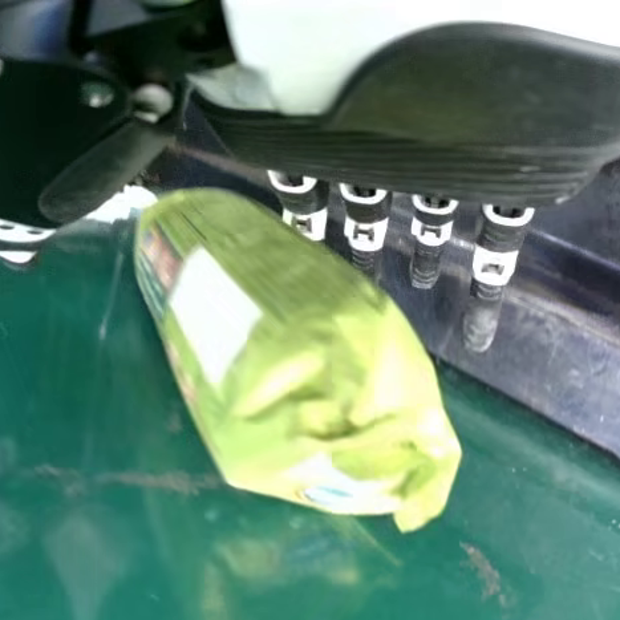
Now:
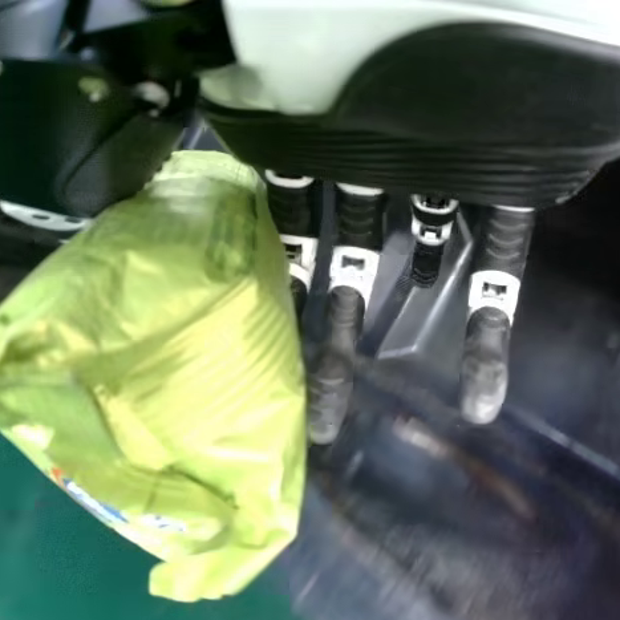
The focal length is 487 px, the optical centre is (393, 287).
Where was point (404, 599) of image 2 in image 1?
[537, 323]
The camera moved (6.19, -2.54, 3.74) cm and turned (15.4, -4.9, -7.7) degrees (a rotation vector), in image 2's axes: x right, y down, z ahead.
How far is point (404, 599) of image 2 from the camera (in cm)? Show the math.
Match in image 1: (537, 323)
Lens distortion: too large to triangulate
Estimated depth: about 12.9 cm
